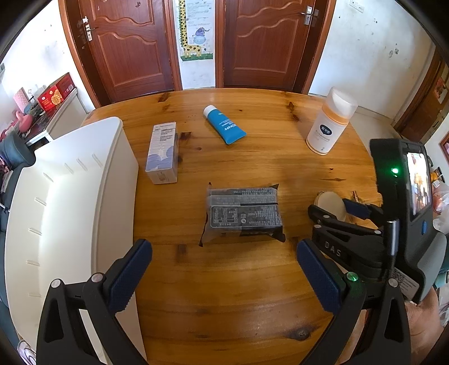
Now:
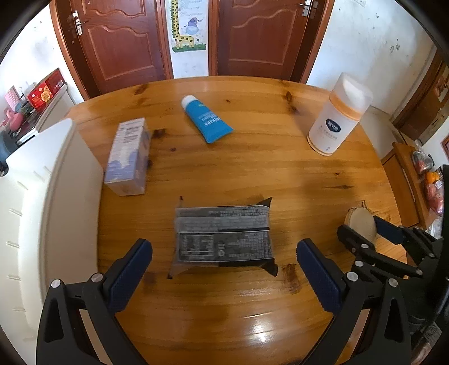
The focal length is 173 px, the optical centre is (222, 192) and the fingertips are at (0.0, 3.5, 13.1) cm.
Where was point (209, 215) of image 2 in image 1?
[233, 194]
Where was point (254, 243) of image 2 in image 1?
[267, 214]
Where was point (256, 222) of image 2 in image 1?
[268, 199]
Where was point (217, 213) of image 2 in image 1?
[239, 192]
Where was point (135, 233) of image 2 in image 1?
[169, 212]
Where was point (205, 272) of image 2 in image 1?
[228, 241]
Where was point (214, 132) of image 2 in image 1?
[231, 135]
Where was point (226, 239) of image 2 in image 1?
[247, 211]
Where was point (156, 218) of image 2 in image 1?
[188, 201]
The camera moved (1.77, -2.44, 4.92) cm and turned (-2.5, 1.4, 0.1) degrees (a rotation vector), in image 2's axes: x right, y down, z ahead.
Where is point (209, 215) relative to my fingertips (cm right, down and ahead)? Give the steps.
Same point in image 1: (233, 194)
Lens distortion: small
With the camera's turn undone = (233, 194) rotated by (2.5, -1.4, -0.1) degrees = (229, 186)
Disparity in y = 186 − 215 = -29 px
Pixels from centre = 186 − 192 = -6 px
Depth = (focal length × move down − pixels from centre × move ahead) ÷ disparity = (173 × (-2.44) − (-6) × 4.92) ÷ (-29) = (-422.12 − (-29.52)) ÷ (-29) = -392.6 ÷ (-29) = 13.5 cm
Right of the camera = (x − centre x) × depth ÷ focal length = (209 − 222) × 13.5 ÷ 173 = -1.0 cm
Down from the camera = (y − centre y) × depth ÷ focal length = (215 − 192) × 13.5 ÷ 173 = 1.8 cm
From the fingertips = (right, down, depth) − fingertips = (-1.0, 1.8, 13.5) − (0.0, 3.5, 13.1) = (-1.0, -1.7, 0.4) cm
Would closing now pinch that exact spot? maybe
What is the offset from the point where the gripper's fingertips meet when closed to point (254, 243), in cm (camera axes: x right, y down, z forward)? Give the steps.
Same point in image 1: (267, 214)
Lens distortion: small
With the camera's turn undone = (267, 214) rotated by (2.5, -1.4, -0.1) degrees = (262, 206)
Disparity in y = 206 − 243 = -37 px
Pixels from centre = 206 − 192 = 14 px
Depth = (focal length × move down − pixels from centre × move ahead) ÷ disparity = (173 × (-2.44) − 14 × 4.92) ÷ (-37) = (-422.12 − 68.88) ÷ (-37) = -491 ÷ (-37) = 13.3 cm
Right of the camera ≈ 2.6 cm
Down from the camera ≈ 4.1 cm
From the fingertips = (right, down, depth) − fingertips = (2.6, 4.1, 13.3) − (0.0, 3.5, 13.1) = (2.6, 0.6, 0.2) cm
Would closing now pinch that exact spot? maybe
